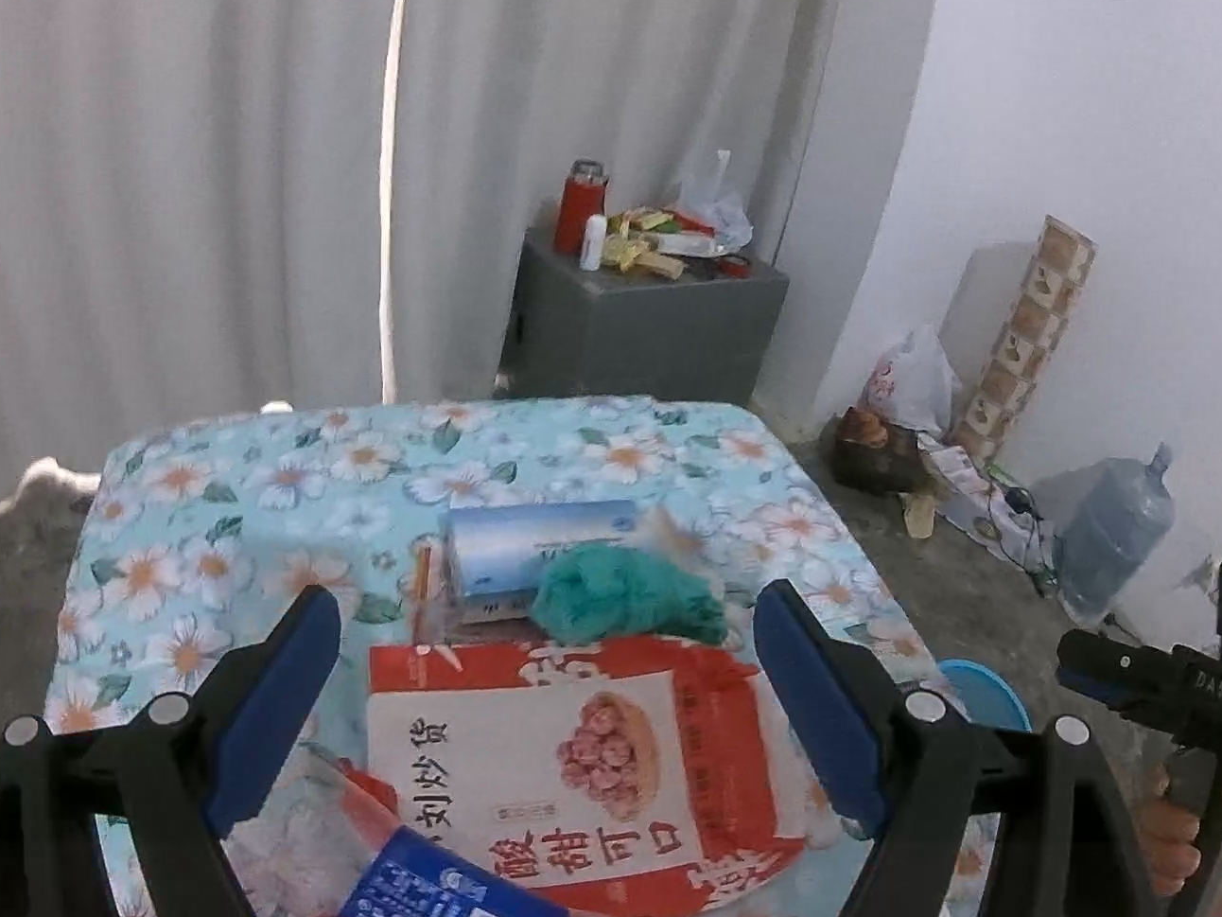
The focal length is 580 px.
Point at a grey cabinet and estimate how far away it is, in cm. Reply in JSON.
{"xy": [640, 328], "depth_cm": 107.5}
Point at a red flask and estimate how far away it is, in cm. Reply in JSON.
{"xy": [579, 205], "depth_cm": 105.8}
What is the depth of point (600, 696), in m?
0.292
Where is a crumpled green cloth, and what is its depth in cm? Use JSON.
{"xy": [622, 597], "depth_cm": 28.7}
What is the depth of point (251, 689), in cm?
7.3
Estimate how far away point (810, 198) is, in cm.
124.1
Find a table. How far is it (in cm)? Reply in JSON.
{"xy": [186, 498], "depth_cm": 37.8}
